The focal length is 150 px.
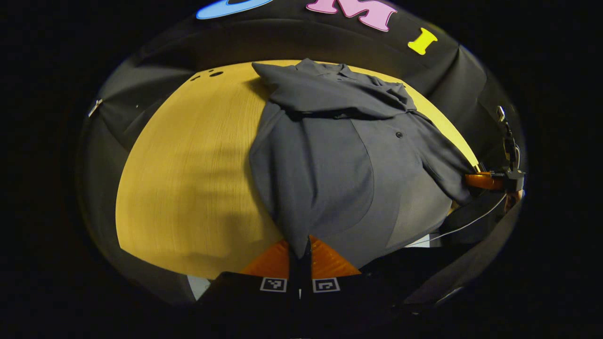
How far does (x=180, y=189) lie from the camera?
0.513 ft

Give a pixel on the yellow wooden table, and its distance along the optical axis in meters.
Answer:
[188, 165], 0.176 meters

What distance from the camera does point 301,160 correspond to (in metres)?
0.182

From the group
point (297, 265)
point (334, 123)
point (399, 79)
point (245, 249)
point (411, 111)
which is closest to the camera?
point (297, 265)

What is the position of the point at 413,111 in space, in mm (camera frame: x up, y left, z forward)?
(186, -301, 288)

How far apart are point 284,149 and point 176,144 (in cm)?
20.2

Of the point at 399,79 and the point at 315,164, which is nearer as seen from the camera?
the point at 315,164

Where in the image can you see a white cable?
(470, 223)

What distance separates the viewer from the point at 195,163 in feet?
0.587

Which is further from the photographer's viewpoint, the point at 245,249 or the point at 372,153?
the point at 372,153

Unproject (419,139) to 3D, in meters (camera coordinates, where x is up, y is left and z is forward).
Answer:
(0.080, -0.249, 0.238)

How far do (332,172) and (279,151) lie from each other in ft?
0.231

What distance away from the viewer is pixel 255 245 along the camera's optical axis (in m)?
0.135

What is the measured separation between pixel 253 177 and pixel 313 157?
78 mm

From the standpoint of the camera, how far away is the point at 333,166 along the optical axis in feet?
0.600

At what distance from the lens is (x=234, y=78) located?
0.334m

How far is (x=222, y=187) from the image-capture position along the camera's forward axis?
165 millimetres

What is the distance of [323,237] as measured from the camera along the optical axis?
0.140m

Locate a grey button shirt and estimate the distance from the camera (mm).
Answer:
[330,159], 188 mm

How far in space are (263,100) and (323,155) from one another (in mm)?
188
